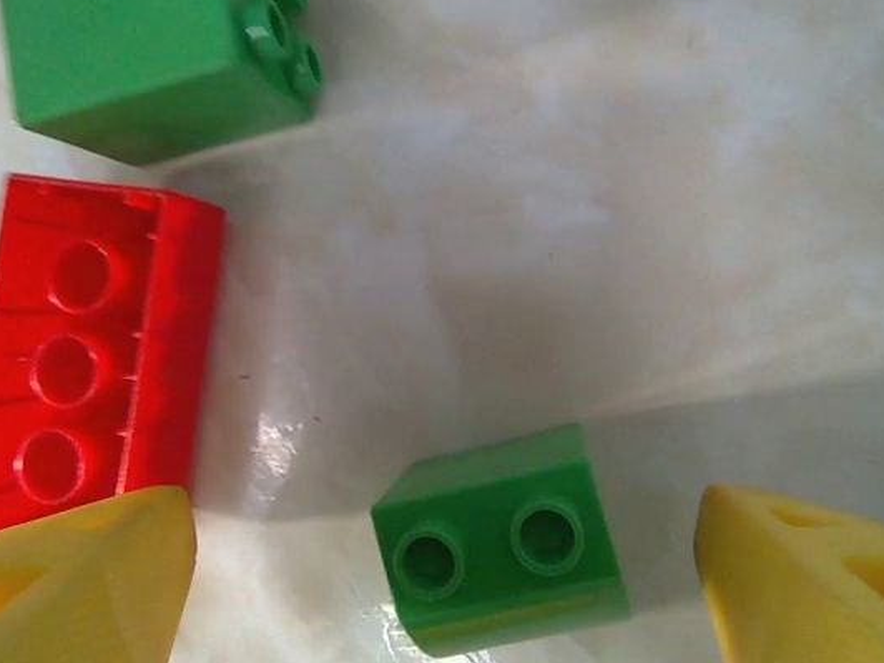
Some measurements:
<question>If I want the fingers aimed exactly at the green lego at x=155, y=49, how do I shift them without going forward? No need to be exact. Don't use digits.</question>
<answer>Left: four centimetres; up: six centimetres</answer>
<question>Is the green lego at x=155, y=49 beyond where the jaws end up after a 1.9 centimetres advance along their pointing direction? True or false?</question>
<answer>True</answer>
